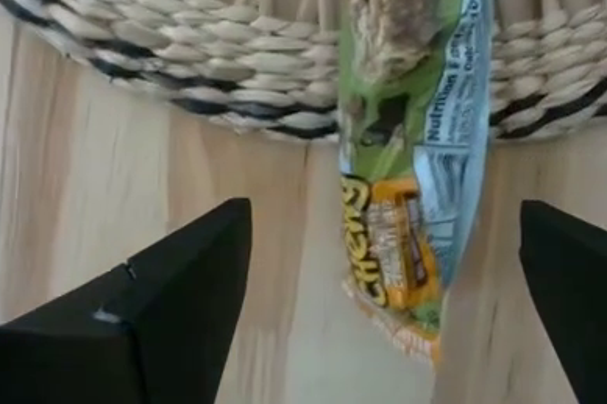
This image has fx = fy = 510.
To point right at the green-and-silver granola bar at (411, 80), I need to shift 1 centimetre right and 3 centimetres up.
